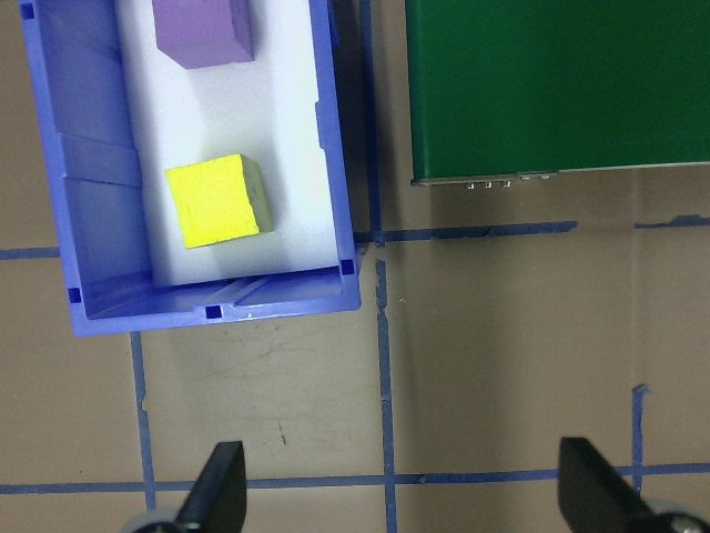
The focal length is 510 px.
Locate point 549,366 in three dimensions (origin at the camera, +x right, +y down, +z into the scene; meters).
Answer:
(0.180, 0.094, 0.485)

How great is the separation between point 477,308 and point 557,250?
90mm

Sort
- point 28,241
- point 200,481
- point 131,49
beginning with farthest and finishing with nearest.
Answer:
point 28,241
point 131,49
point 200,481

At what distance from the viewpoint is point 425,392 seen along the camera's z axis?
0.493 meters

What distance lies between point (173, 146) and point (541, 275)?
0.348 metres

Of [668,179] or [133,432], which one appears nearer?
[668,179]

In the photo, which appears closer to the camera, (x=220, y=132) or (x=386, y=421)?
(x=220, y=132)

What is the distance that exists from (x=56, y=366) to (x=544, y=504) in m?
0.498

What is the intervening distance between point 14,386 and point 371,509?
374 mm

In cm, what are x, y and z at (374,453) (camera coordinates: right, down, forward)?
(1.5, 18.2, 50.2)

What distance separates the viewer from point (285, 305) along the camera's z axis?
34.9 centimetres

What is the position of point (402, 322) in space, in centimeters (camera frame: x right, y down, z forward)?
(4.1, 5.3, 48.6)

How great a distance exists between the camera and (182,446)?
0.509 meters

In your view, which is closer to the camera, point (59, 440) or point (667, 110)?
point (667, 110)

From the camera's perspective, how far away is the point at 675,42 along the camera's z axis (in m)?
0.388

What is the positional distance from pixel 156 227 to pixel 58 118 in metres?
0.121

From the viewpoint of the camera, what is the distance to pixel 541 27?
39.0cm

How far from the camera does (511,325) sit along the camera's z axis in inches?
18.99

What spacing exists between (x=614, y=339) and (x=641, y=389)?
0.183ft

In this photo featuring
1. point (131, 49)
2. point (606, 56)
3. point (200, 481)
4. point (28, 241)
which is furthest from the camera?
point (28, 241)

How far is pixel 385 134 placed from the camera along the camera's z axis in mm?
468

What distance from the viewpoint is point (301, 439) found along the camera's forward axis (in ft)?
1.651

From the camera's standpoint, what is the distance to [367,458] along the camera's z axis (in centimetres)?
50.3
